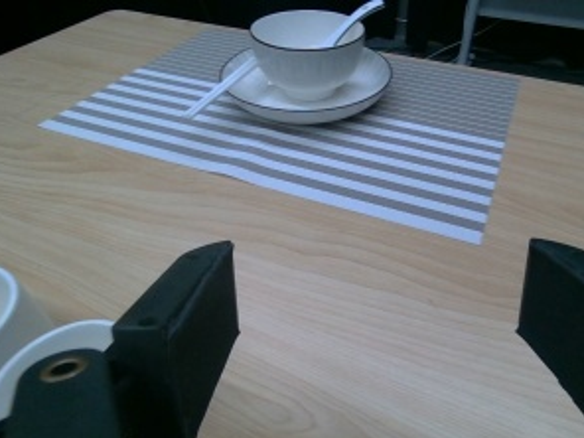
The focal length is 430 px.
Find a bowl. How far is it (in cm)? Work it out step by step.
Position in the image: (306, 68)
Opposite edges: (255, 55), (360, 55)
Apparent span = 360 - 255 = 105 px
Actual span ≈ 10.1 cm
Depth = focal length * actual span / apparent span = 430 * 10.1 / 105 = 41.4 cm
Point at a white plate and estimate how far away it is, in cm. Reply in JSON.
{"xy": [312, 113], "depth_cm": 40.3}
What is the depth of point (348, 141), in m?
0.420
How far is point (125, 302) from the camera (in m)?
0.283
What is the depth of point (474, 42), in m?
2.181
